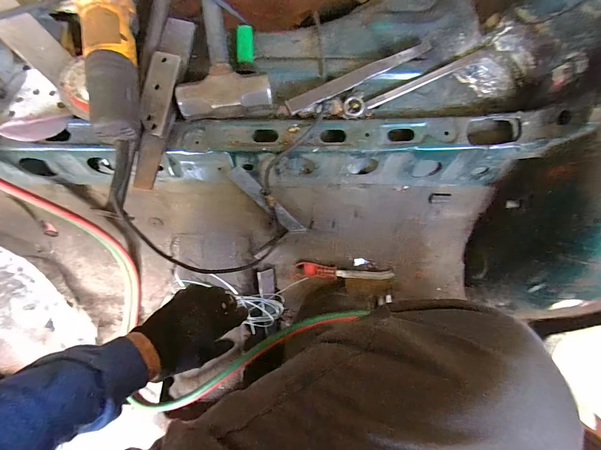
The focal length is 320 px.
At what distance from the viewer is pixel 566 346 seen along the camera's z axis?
1.210 m

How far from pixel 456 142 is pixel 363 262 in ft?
1.027

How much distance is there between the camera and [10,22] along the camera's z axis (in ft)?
1.436

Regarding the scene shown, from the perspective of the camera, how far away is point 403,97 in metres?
0.495

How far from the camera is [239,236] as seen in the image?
24.61 inches

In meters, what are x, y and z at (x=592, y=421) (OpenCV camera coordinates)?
(0.971, 0.656, 1.074)

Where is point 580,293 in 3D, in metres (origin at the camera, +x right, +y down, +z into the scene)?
(0.415, 0.101, 0.479)

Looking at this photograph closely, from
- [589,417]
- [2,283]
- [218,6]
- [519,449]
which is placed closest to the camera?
[519,449]

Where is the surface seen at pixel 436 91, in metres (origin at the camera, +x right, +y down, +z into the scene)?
(0.210, -0.206, 0.498)

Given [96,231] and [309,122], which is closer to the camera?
[309,122]

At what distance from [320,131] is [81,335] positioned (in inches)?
26.48

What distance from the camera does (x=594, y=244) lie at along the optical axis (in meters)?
0.432

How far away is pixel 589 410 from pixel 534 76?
1.275 metres

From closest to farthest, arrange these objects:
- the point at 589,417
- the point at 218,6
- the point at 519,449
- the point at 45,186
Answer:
the point at 519,449 → the point at 218,6 → the point at 45,186 → the point at 589,417

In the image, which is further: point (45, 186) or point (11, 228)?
point (11, 228)

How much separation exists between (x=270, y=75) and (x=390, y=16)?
0.706ft

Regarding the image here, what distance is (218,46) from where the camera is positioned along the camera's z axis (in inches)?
18.09

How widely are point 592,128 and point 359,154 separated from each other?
28.5cm

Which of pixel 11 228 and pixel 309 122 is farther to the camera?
pixel 11 228

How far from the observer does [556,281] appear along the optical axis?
0.508 metres

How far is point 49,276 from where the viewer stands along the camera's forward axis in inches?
26.66

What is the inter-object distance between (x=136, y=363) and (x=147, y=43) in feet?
1.412

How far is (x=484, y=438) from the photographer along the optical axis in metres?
0.184
